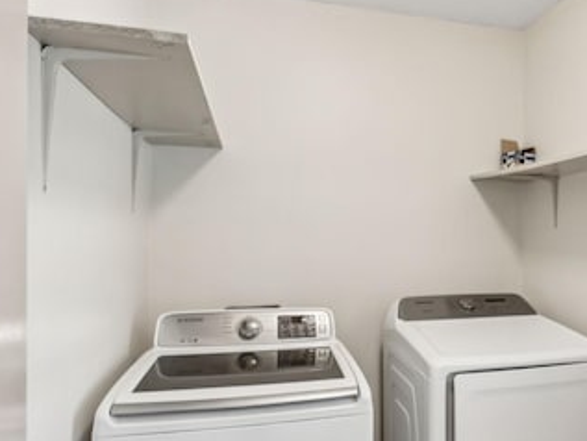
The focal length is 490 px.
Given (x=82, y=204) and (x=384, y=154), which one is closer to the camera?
(x=82, y=204)

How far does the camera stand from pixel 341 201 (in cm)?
240

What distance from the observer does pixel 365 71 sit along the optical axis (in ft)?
8.06

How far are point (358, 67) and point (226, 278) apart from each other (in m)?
1.18

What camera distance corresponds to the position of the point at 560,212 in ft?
6.93

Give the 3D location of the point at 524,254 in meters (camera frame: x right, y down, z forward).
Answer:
(1.22, 0.18, 2.40)

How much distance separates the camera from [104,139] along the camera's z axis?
1687 millimetres

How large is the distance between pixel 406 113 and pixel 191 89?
132 centimetres

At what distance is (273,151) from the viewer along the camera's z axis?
2400mm

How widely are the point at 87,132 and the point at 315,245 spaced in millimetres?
1129

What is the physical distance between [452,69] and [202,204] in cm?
140

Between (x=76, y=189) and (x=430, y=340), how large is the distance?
1.21 metres

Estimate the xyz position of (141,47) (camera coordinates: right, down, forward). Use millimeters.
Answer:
(-292, -351, 1163)

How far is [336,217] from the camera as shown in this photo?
239 cm

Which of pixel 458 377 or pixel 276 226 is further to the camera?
pixel 276 226

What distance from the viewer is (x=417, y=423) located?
167cm

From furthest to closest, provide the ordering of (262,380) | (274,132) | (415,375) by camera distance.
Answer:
(274,132) → (415,375) → (262,380)

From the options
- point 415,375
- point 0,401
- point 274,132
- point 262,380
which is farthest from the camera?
point 274,132

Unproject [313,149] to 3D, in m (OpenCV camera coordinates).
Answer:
(0.12, -0.33, 2.41)

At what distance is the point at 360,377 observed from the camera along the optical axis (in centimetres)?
147

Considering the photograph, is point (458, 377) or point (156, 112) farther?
point (156, 112)

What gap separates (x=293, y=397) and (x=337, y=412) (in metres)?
0.13

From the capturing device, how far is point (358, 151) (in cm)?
242
